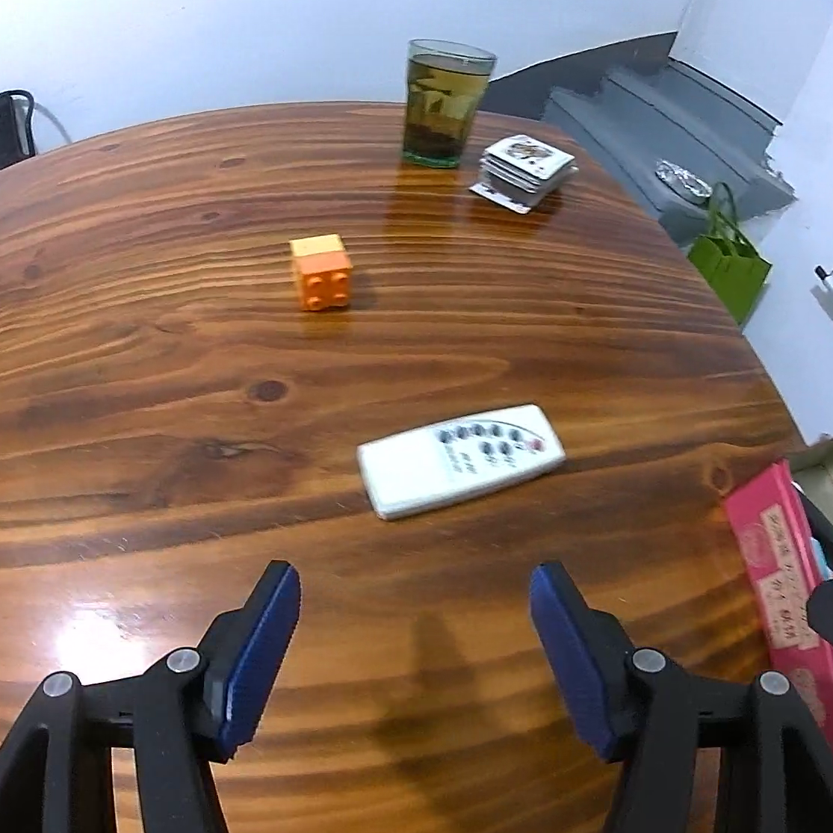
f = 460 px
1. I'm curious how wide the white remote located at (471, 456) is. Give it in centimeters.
4.1 centimeters
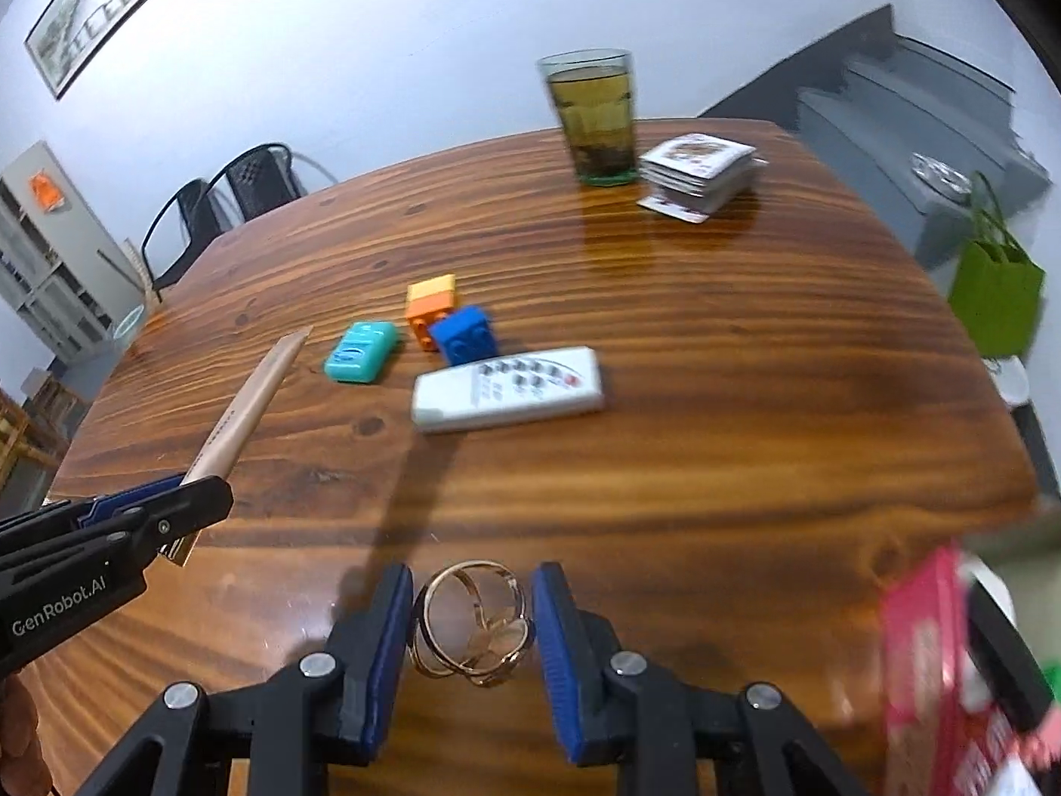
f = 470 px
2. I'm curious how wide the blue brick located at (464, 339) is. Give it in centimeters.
3.2 centimeters
